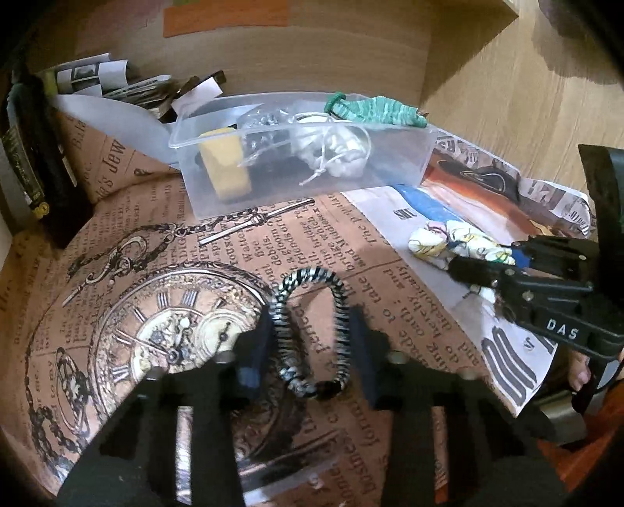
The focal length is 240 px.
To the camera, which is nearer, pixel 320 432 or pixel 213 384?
pixel 213 384

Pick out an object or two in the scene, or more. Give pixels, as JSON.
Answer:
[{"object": "striped band", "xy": [312, 312]}]

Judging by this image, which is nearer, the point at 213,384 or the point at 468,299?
the point at 213,384

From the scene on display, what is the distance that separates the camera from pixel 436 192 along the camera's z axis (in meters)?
0.26

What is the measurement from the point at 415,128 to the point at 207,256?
220 millimetres

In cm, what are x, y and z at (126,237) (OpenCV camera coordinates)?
(-16.5, -1.3, 16.6)

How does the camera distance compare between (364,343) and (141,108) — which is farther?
(141,108)

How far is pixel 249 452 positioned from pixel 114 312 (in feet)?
0.39

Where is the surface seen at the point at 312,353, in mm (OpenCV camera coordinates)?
(1, 51, 114)

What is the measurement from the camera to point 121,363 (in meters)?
0.09

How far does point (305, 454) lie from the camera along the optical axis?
0.08 m

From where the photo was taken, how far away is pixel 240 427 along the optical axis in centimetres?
8.2

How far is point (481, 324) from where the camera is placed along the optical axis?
125mm

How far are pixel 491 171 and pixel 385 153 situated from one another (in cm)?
27.7

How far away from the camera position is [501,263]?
125 millimetres

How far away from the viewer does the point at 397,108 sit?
0.19m

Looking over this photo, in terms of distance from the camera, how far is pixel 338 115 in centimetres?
22.0

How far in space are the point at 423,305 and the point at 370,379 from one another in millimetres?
83
